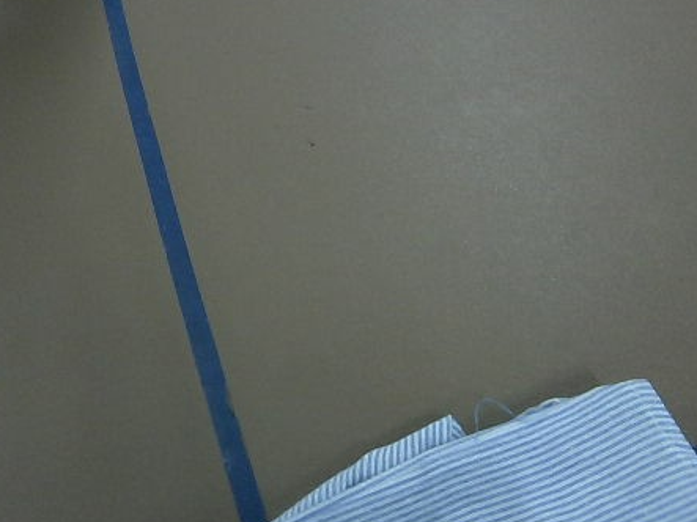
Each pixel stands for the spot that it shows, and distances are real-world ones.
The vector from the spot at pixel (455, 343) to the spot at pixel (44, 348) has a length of 7.0 inches.
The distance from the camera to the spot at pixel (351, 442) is 10.9 inches.
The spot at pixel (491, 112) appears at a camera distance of 12.9 inches.
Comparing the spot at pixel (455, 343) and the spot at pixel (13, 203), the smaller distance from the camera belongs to the spot at pixel (455, 343).
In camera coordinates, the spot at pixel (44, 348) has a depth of 12.5 inches.
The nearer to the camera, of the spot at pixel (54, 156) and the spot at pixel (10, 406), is the spot at pixel (10, 406).
